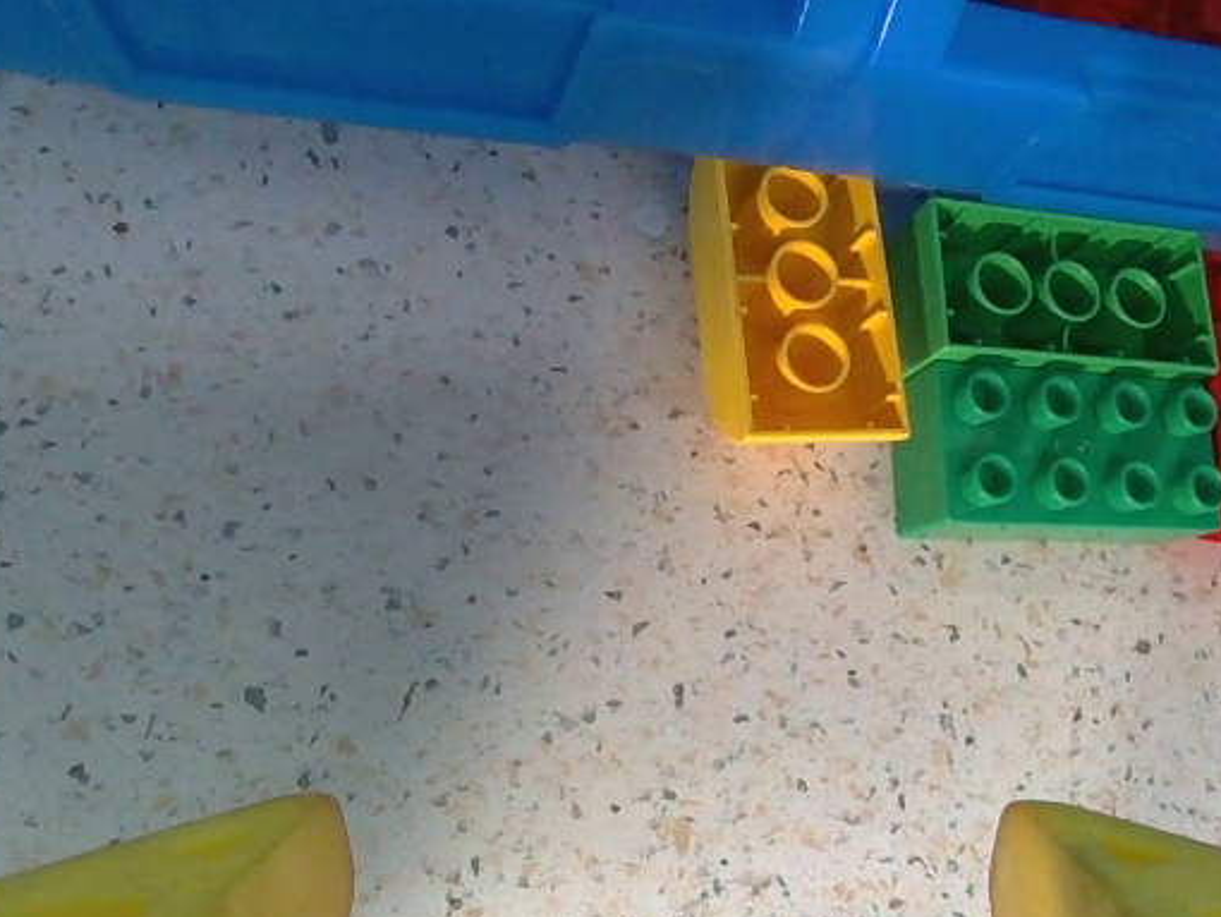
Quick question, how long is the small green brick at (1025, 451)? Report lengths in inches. It measures roughly 2.6 in.
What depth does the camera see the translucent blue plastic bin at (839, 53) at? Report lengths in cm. I'd estimate 14.1 cm.
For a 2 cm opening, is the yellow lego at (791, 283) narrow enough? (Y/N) N
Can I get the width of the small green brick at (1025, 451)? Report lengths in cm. Around 3.3 cm, I'd say.
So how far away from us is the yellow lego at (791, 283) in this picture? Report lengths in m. I'd say 0.170 m.
